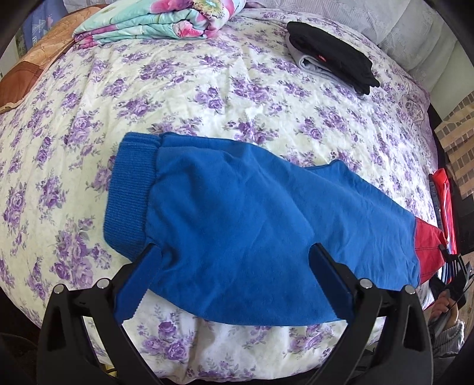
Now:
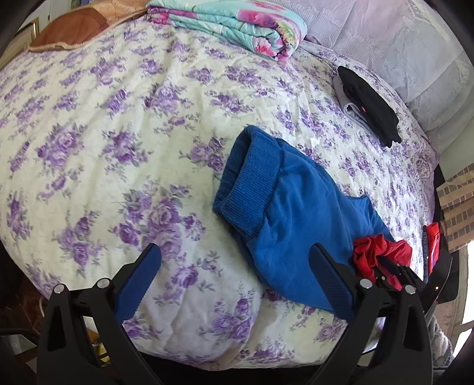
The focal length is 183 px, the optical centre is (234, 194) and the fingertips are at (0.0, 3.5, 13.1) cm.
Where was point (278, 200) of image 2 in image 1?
[153, 217]
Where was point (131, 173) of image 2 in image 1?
[57, 216]
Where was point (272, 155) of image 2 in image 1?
[140, 162]
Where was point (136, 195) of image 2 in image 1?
[62, 235]
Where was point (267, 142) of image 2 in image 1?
[134, 149]
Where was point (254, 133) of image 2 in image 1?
[120, 145]
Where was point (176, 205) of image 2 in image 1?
[83, 238]
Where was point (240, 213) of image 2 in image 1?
[116, 241]
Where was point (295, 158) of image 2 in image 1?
[171, 154]
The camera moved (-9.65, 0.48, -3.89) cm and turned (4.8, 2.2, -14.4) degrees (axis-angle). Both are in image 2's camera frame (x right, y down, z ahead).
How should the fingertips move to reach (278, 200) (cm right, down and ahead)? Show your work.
Same point in image 1: (153, 217)
Lens distortion: small
Without the rotation = (153, 217) rotated by (-4.8, -2.2, 14.4) degrees = (138, 211)
Parallax in x = 138 − 278 = -140 px
Pixels from centre = 138 − 234 = -96 px
Depth = (focal length × move right − pixels from centre × move ahead) ÷ parallax = (183 × (-9.65) − (-96) × (-3.89)) ÷ (-140) = (-1765.95 − 373.44) ÷ (-140) = -2139.39 ÷ (-140) = 15.3 cm
Right of the camera = (x − centre x) × depth ÷ focal length = (278 − 234) × 15.3 ÷ 183 = 3.7 cm
Down from the camera = (y − centre y) × depth ÷ focal length = (200 − 194) × 15.3 ÷ 183 = 0.5 cm
Offset = (right, down, depth) − fingertips = (3.7, 0.5, 15.3) − (0.0, 3.5, 13.1) = (3.7, -3.0, 2.2) cm
Between the fingers? no
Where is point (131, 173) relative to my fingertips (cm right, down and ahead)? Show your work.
Same point in image 1: (57, 216)
Lens distortion: too large to triangulate
Depth by eye ≈ 15.3 cm
Right of the camera ≈ -9.8 cm
Down from the camera ≈ -2.0 cm
Offset = (right, down, depth) − fingertips = (-9.8, -2.0, 15.3) − (0.0, 3.5, 13.1) = (-9.8, -5.5, 2.2) cm
Between the fingers? no
